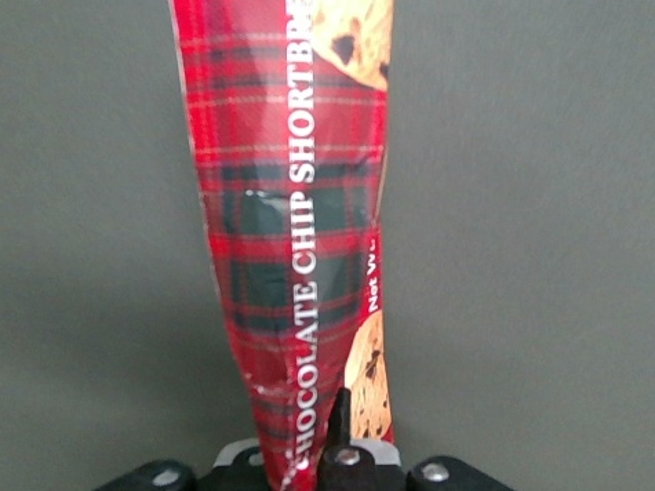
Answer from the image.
### Camera-to-spot at <548, 268> range?
1: 203 mm
2: 69 mm
3: 98 mm
4: 141 mm
1

### Camera-to-red cookie box near <299, 175> range?
1: 97 mm
2: 48 mm
1

### Camera-to-spot at <572, 182> range?
1: 198 mm
2: 314 mm
1

### Camera-to-spot at <219, 79> range?
1: 59 mm
2: 94 mm
3: 37 mm
4: 23 mm
2

### Camera-to-spot at <559, 44> range?
1: 362 mm
2: 100 mm
3: 190 mm
4: 52 mm
3

### Camera-to-spot at <484, 247> range?
1: 113 mm
2: 64 mm
3: 201 mm
3

### Distance of the spot at <236, 346> from camera < 200 mm?
1: Yes
2: No
1

